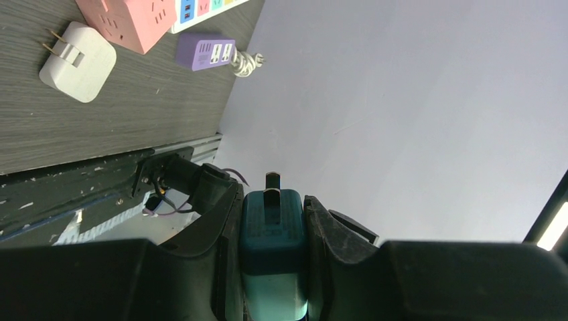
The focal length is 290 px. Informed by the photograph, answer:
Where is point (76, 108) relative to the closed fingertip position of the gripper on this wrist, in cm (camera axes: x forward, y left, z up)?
(15.2, 21.6, 7.4)

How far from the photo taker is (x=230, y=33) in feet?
1.995

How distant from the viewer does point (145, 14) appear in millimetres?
255

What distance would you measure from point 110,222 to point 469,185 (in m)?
0.870

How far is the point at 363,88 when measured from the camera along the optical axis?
2.619 feet

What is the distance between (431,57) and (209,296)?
2.837ft

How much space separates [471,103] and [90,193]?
87.8 centimetres

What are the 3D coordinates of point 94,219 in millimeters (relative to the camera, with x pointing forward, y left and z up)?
(406, 269, -82)

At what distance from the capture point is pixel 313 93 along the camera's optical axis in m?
0.816

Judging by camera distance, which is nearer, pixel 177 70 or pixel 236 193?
pixel 236 193

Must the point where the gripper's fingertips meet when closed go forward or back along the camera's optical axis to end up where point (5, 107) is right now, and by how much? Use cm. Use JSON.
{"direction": "forward", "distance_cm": 8.3}

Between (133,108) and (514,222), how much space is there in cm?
98.5

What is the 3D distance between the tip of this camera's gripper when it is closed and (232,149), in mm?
739

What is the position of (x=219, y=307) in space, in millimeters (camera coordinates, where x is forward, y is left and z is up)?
(78, 18, -40)

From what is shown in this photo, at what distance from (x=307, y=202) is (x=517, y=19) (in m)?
0.918

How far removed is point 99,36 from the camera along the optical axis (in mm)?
272

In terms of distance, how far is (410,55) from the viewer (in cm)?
77.1

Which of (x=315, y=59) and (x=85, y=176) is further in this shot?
(x=315, y=59)

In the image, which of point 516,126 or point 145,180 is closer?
point 145,180

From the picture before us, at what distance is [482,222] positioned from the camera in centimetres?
81.9

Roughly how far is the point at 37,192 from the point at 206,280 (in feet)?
1.086

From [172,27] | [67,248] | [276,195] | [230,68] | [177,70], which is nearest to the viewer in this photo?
[67,248]

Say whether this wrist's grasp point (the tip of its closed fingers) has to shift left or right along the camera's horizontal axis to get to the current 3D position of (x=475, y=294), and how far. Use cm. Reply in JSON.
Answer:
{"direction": "right", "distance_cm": 2.4}

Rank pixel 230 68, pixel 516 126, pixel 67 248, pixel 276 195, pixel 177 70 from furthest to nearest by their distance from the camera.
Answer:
1. pixel 516 126
2. pixel 230 68
3. pixel 177 70
4. pixel 276 195
5. pixel 67 248

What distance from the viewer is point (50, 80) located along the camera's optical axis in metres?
0.249

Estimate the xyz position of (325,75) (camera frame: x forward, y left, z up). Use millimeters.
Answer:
(804, -114, 239)

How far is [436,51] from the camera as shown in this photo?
761 mm
